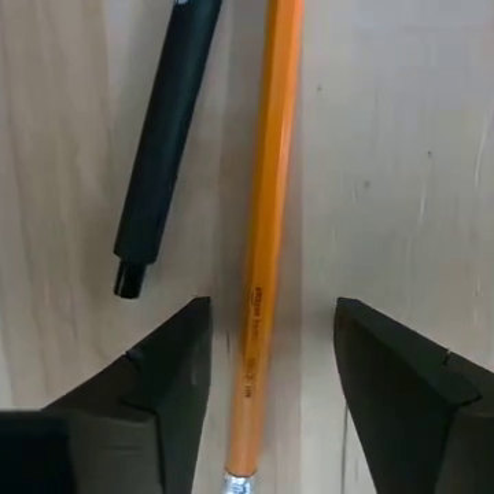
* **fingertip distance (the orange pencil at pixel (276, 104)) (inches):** 2.0
